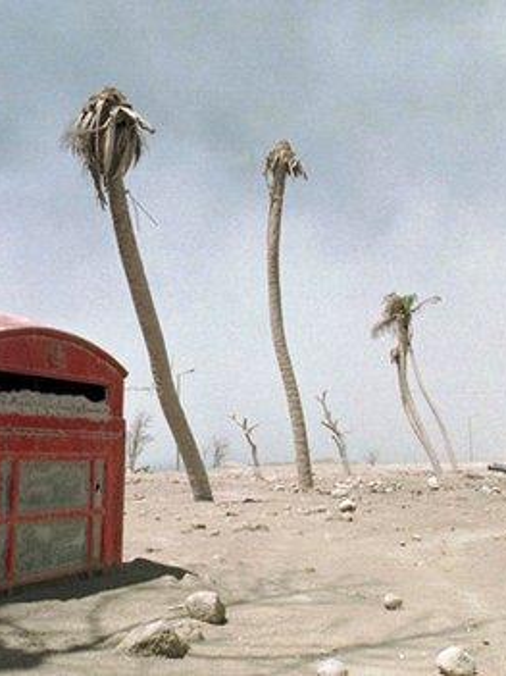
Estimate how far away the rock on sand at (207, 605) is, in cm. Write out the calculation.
Edge pixels: (182, 607), (225, 607)
Actual span: about 34.7 cm
Span in pixels = 225 - 182 = 43 px
Focal length: about 670 px
Depth = focal length * actual span / span in pixels = 670 * 34.7 / 43 = 540.7 cm
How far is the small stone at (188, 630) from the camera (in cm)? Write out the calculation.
Edge pixels: (171, 624), (205, 624)
Actual span: about 25.5 cm
Span in pixels = 205 - 171 = 34 px
Depth = focal length * actual span / span in pixels = 670 * 25.5 / 34 = 502.5 cm
